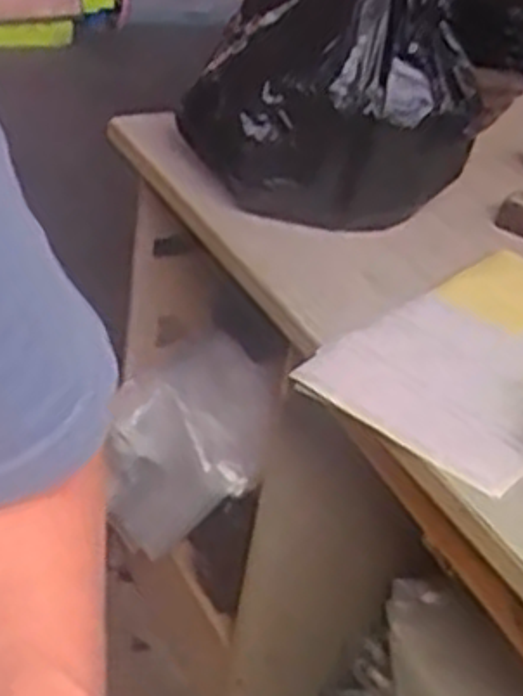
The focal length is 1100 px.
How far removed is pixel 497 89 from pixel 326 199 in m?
0.657

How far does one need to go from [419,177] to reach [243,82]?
9.12 inches

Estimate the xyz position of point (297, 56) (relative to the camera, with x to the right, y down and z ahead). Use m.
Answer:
(0.036, -0.301, 1.147)

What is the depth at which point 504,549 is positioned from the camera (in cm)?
82.1

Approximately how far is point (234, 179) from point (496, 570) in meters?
0.530

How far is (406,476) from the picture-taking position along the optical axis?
933 millimetres

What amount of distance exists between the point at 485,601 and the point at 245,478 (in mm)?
550

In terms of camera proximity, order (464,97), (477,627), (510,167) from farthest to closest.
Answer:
(510,167) → (477,627) → (464,97)

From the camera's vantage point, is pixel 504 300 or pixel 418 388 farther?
pixel 504 300

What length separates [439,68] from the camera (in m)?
1.137

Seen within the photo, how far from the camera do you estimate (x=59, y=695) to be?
0.269 metres

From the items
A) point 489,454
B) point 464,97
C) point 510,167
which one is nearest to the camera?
point 489,454

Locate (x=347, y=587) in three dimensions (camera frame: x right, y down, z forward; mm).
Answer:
(116, 328, 1520)

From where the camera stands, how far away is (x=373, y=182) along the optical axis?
3.880 ft

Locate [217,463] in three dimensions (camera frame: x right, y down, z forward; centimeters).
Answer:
(-5.8, 15.1, 144.8)

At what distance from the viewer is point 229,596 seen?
1466 mm

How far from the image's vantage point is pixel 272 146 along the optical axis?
3.787ft

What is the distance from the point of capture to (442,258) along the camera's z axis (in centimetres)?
111.5

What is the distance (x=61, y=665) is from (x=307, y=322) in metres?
0.768

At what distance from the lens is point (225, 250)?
115.8 centimetres

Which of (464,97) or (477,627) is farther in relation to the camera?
(477,627)

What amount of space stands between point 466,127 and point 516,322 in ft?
0.726
